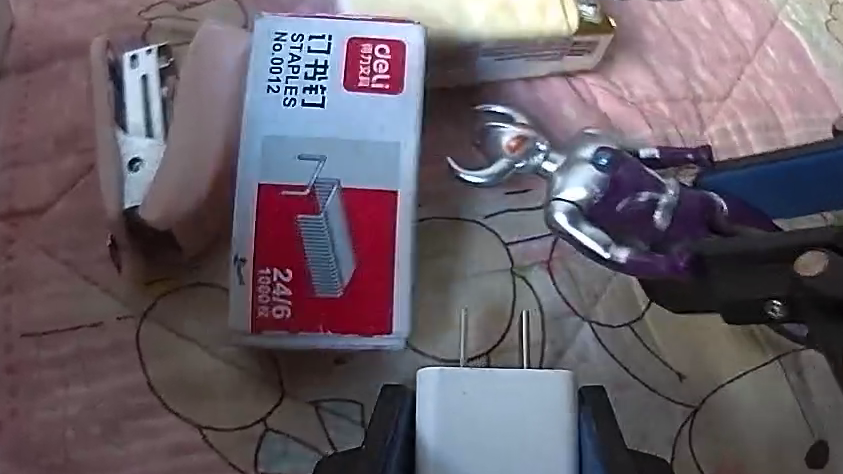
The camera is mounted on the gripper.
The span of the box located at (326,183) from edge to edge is 3.6cm.
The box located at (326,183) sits 12.1cm from the camera.
